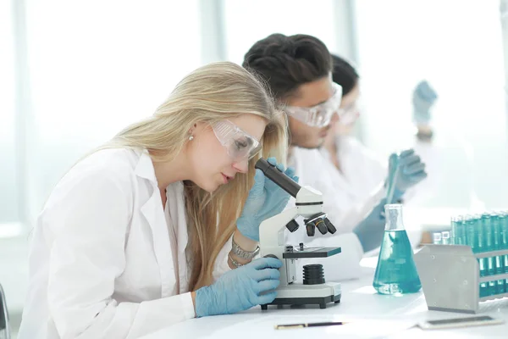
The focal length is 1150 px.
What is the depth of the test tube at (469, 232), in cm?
235.2
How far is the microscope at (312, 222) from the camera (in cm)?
249.4
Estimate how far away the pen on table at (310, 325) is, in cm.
230.0
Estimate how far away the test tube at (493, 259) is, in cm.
235.0
